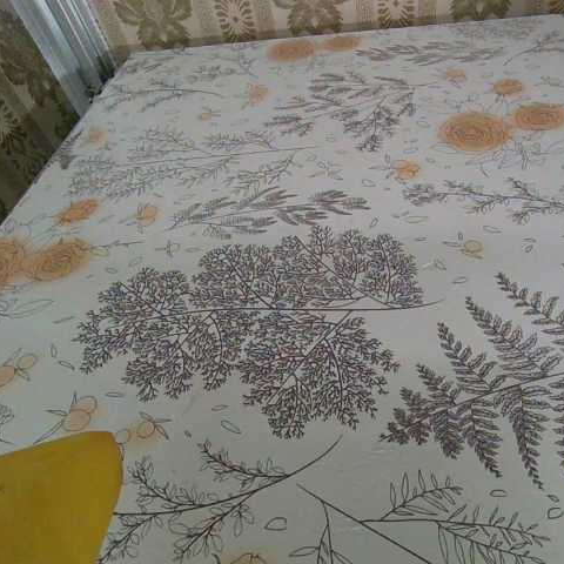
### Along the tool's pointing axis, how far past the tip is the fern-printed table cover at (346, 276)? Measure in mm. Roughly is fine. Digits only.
122

